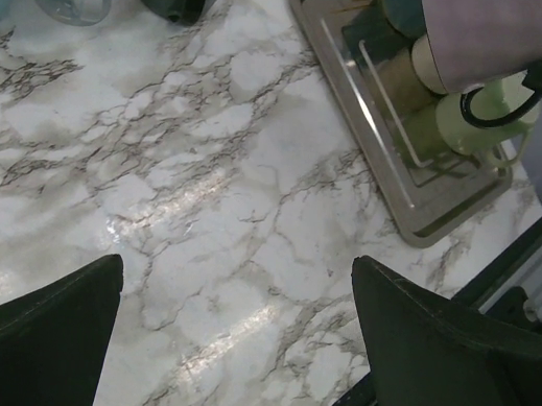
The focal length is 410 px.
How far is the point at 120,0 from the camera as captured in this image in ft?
1.244

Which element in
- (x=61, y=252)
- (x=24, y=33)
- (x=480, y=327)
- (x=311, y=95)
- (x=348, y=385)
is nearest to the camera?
(x=480, y=327)

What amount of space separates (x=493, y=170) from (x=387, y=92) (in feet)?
0.683

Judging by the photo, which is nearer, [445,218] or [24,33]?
[24,33]

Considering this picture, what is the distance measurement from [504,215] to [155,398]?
52.4 cm

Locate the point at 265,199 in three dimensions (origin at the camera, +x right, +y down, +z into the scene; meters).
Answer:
(-0.005, -0.003, 0.405)

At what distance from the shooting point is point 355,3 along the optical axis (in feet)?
1.772

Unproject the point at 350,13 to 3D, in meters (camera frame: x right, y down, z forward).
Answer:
(0.101, -0.243, 0.531)

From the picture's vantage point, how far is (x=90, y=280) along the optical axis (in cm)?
11.9

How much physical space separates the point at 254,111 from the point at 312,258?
162 mm

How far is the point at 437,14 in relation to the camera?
289 mm

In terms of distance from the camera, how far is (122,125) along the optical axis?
352mm

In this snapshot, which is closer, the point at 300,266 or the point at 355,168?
the point at 300,266

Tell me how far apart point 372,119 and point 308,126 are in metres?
0.096

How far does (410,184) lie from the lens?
50.9 cm

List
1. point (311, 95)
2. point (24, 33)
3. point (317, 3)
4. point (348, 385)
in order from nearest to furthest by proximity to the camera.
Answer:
point (24, 33)
point (348, 385)
point (311, 95)
point (317, 3)

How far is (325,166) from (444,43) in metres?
0.186

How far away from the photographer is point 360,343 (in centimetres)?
41.9

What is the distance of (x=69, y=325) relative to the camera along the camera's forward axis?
10.5 cm

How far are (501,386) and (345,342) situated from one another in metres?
0.369

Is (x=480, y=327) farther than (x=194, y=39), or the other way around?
(x=194, y=39)

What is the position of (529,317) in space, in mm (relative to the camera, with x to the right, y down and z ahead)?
(342, 152, 546)

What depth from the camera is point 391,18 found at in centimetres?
56.2
